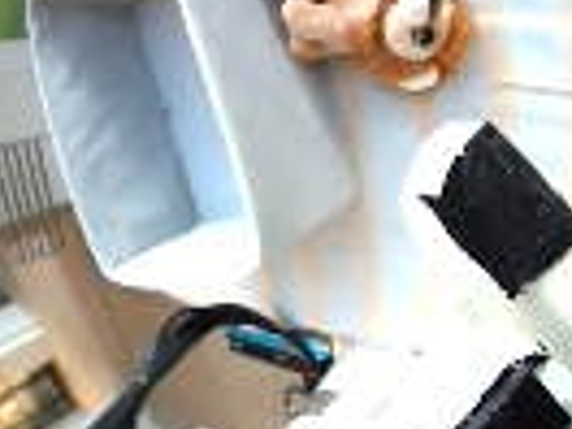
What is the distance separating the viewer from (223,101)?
169 millimetres

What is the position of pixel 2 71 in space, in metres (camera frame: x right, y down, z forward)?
(-1.223, -0.621, 1.038)

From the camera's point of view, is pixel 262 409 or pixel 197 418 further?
pixel 197 418

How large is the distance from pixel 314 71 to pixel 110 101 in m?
0.244

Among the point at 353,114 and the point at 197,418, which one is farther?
the point at 197,418

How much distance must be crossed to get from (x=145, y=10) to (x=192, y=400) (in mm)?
2830

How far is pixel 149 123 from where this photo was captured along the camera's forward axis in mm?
383

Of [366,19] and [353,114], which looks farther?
[353,114]

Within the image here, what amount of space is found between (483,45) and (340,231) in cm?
21.6

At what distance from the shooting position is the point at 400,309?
13.03 inches

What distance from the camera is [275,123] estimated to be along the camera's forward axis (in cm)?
20.9

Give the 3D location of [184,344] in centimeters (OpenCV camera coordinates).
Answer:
(-10.7, 14.0, 32.9)

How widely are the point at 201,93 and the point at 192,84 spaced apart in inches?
0.70

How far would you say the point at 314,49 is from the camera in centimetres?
24.0

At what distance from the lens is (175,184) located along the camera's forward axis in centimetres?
40.2

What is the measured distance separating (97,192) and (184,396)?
2.771 m

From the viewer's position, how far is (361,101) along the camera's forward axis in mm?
285

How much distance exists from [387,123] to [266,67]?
12.5cm

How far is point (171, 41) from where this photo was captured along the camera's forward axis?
36.2 centimetres

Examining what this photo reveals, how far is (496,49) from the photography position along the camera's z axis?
214 millimetres

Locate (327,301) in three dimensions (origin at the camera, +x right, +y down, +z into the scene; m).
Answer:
(0.049, 0.101, 0.378)

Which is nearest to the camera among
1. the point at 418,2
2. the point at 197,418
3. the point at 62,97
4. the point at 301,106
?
the point at 418,2

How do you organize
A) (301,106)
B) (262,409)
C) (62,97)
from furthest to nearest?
(262,409)
(62,97)
(301,106)
